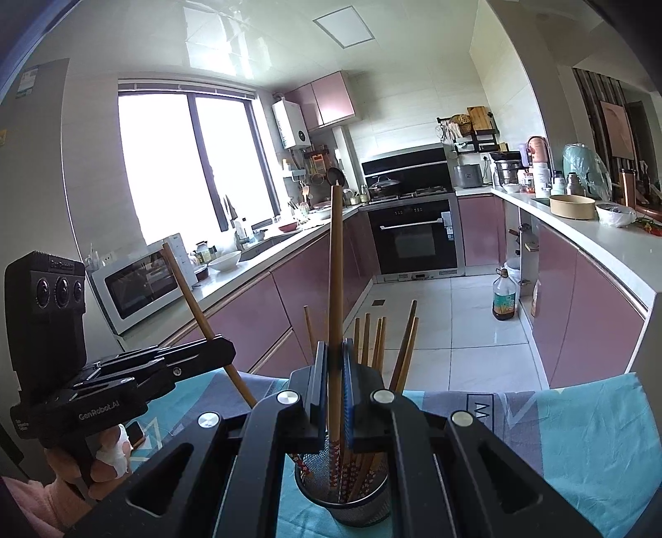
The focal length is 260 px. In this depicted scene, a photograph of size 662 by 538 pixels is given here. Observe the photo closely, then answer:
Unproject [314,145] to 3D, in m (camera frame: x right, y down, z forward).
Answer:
(-0.207, -1.561, 2.518)

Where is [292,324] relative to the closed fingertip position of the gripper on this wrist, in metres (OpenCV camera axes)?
(-0.204, 0.155, 1.127)

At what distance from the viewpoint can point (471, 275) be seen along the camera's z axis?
6.775 feet

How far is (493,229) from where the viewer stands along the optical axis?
1.81m

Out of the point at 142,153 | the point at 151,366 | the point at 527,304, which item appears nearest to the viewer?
the point at 151,366

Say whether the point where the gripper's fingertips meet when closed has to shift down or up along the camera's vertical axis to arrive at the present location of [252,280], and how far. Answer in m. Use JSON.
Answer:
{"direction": "up", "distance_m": 0.060}

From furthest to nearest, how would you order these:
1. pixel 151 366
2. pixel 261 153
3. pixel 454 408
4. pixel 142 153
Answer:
pixel 261 153, pixel 142 153, pixel 454 408, pixel 151 366

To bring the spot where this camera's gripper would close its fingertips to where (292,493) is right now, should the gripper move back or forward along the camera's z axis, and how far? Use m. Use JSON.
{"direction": "forward", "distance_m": 0.100}

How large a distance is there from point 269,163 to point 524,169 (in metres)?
2.12

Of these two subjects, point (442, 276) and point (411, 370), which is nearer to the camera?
point (411, 370)

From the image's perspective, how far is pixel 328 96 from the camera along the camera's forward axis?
2041 millimetres

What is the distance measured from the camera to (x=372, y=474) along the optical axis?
0.17 metres

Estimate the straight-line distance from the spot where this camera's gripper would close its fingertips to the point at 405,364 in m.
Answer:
0.09

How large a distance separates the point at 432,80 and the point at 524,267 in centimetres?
204.8

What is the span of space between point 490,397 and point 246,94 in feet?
8.56

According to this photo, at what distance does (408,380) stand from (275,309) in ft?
2.58

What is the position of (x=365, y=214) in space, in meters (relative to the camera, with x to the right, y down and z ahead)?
(0.292, -0.642, 2.222)

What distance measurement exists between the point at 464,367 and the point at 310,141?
8.549ft

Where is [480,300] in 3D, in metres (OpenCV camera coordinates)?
(1.123, 0.108, 1.696)

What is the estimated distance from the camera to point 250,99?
71.21 inches

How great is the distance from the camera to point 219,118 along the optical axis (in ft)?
5.27

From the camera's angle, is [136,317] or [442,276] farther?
[442,276]

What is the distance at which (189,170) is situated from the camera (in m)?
1.41

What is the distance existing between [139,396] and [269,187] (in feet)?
7.77

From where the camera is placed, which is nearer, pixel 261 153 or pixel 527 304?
pixel 527 304

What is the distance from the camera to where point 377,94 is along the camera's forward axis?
207.1 centimetres

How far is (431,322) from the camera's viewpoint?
5.451 feet
